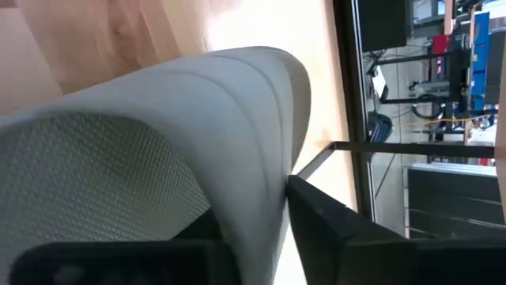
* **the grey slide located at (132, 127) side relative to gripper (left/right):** left
